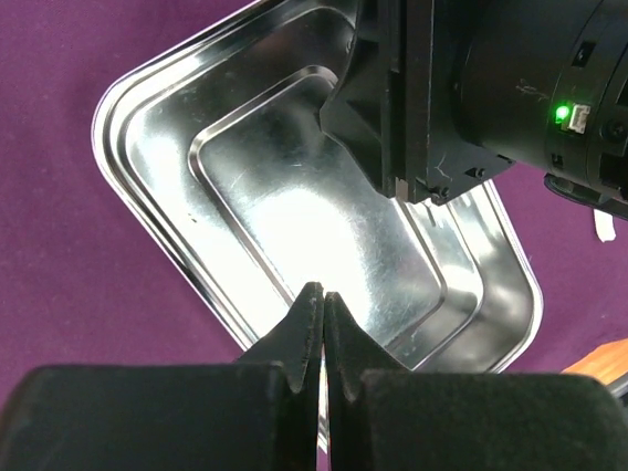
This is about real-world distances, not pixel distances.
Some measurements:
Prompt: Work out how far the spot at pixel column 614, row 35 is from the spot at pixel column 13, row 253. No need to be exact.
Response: Approx. 24 cm

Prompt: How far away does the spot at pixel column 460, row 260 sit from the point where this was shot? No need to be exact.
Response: Approx. 29 cm

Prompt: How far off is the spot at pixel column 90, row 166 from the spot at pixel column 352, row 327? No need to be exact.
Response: Approx. 16 cm

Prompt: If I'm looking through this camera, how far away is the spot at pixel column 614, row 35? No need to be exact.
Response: Approx. 9 cm

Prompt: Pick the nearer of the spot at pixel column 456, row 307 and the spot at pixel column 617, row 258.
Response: The spot at pixel column 456, row 307

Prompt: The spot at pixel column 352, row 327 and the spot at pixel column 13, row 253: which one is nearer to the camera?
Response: The spot at pixel column 352, row 327

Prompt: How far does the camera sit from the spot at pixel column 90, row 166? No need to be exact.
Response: Approx. 20 cm

